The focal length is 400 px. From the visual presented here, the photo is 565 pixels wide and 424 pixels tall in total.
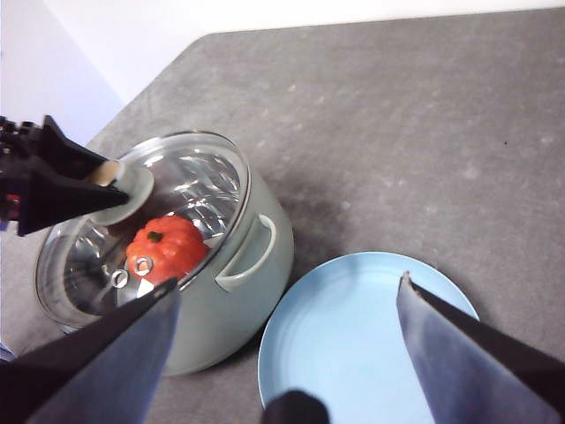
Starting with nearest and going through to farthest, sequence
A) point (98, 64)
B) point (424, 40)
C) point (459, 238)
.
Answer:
point (459, 238), point (424, 40), point (98, 64)

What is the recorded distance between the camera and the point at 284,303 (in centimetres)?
41.1

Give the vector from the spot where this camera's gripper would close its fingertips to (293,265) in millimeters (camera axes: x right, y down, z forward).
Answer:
(5, 38, 331)

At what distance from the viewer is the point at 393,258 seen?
396 millimetres

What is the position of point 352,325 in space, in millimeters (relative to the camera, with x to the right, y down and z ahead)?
(62, 113, 391)

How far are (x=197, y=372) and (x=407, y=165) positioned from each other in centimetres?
34.2

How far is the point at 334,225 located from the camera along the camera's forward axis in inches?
18.88

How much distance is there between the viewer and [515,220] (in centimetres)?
39.8

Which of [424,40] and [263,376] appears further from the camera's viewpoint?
[424,40]

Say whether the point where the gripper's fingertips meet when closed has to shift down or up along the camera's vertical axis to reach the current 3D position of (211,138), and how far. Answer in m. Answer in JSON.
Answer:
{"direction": "up", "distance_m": 0.107}

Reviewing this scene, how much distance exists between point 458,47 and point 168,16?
0.787 m

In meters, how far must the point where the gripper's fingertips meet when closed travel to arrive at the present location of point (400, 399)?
0.258

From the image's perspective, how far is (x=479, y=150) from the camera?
1.537ft

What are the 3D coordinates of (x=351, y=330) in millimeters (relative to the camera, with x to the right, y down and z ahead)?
(60, 117, 388)

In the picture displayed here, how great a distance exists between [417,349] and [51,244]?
397 mm

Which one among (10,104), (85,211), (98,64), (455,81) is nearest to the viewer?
(85,211)

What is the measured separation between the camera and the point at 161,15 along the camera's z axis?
3.541 feet

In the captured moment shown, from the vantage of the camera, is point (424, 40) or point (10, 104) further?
point (10, 104)

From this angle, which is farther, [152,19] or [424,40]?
[152,19]

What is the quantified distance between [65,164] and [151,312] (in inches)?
12.54

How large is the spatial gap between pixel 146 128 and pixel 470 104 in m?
0.613

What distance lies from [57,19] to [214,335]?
4.579 feet

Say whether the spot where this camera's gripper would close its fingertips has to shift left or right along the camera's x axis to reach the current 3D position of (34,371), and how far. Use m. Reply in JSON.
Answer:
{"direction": "left", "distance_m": 0.043}

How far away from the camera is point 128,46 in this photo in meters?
1.262

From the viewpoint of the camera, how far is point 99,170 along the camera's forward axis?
37.2cm

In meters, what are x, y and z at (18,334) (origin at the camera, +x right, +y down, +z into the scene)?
(-0.386, 0.176, 0.568)

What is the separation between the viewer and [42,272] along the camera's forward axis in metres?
0.379
